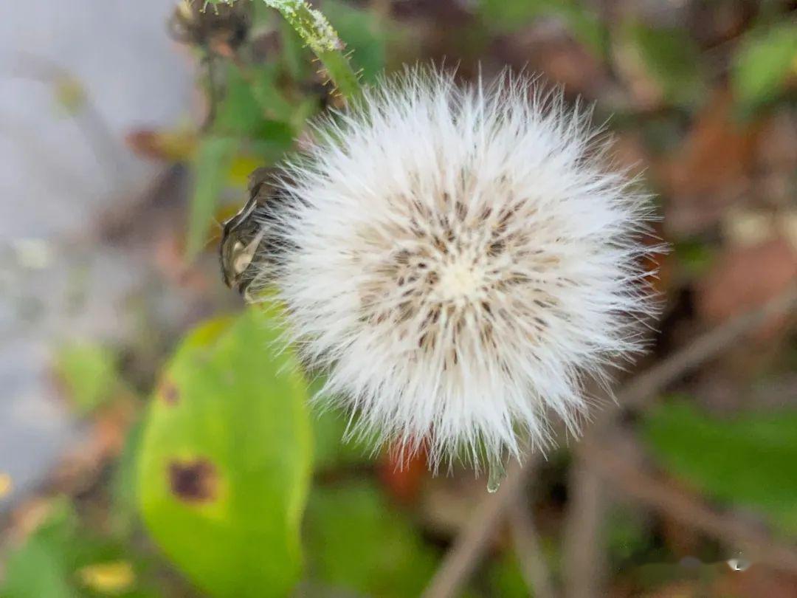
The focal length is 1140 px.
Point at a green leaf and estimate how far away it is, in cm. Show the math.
Pixel: (208, 188)
Edges: (189, 258), (221, 137)
Size in the image = √((221 − 189)² + (258 − 137)²) = 125 px
Physical size ≈ 1.3 cm
Distance from the camera = focal length × physical size / size in the image = 1140 × 1.3 / 125 = 11.9 cm
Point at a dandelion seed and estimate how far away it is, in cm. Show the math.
Pixel: (459, 263)
Edges: (360, 100), (574, 432)
Size in the image = √((574 − 360)² + (432 − 100)²) = 395 px
Physical size ≈ 3.5 cm
Distance from the camera = focal length × physical size / size in the image = 1140 × 3.5 / 395 = 10.1 cm
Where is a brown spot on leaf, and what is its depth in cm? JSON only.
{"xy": [192, 480], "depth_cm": 13.2}
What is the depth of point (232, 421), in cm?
12.9
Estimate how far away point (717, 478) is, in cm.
16.4
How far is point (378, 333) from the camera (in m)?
0.100
